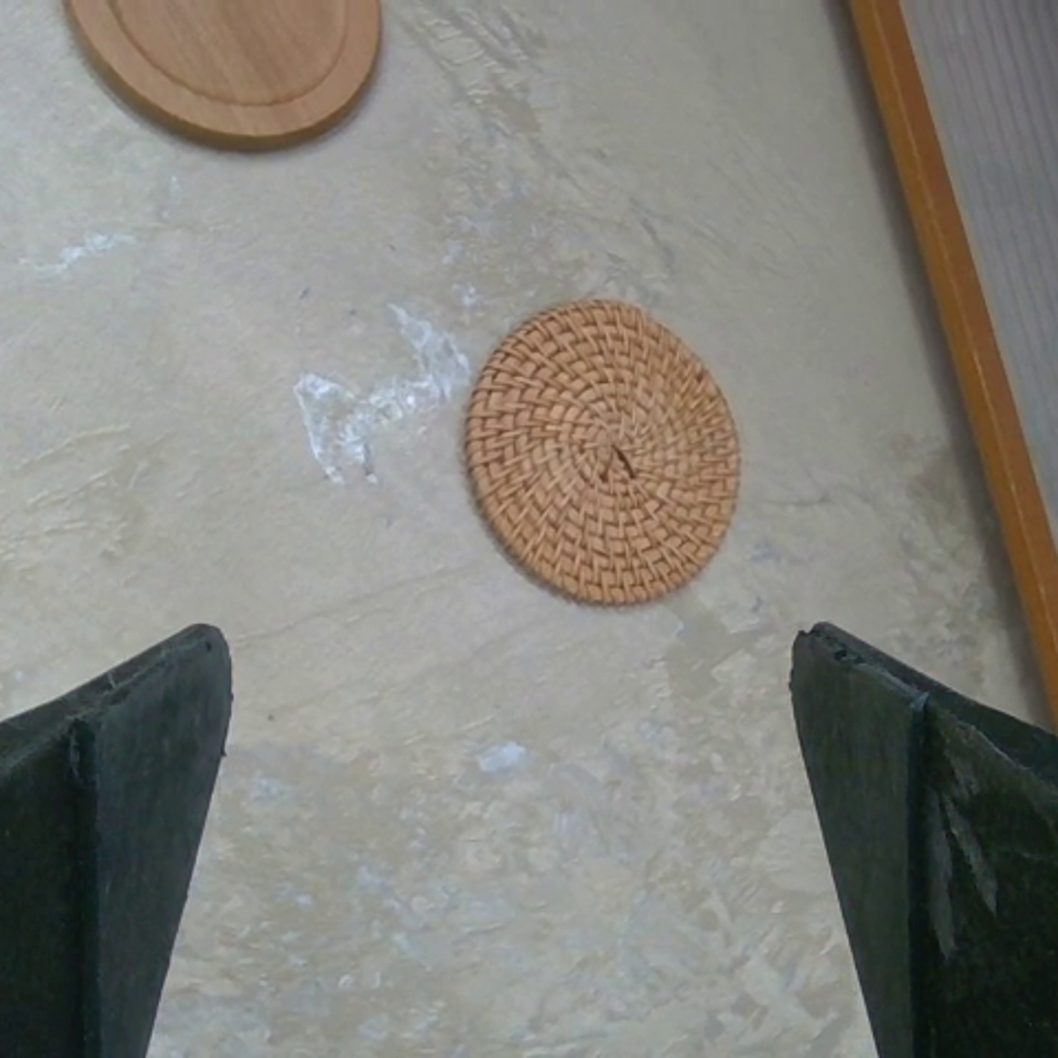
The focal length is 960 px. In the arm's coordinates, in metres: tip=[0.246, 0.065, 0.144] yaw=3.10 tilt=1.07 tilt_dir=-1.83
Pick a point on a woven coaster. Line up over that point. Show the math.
Woven coaster: pixel (602, 461)
Where the gripper would land: (341, 656)
Error right in the image ≈ 0.082 m
Error up in the image ≈ 0.062 m
Image right, in the arm's axes = (cos(yaw), sin(yaw)) = (cos(3.10), sin(3.10)) = (-0.999, 0.042)
Image up, in the arm's axes = (-sin(yaw), cos(yaw)) = (-0.042, -0.999)
Move = error right · image right + error up · image up = 0.082 · (-0.999, 0.042) + 0.062 · (-0.042, -0.999) = (-0.085, -0.058) m
New position = tip + move = (0.246, 0.065) + (-0.085, -0.058) = (0.161, 0.007) m
Distance to move = √((-0.085)² + (-0.058)²) = 0.103 m
Lined up already (within 0.02 m)? 0.103 ≥ 0.02, so no
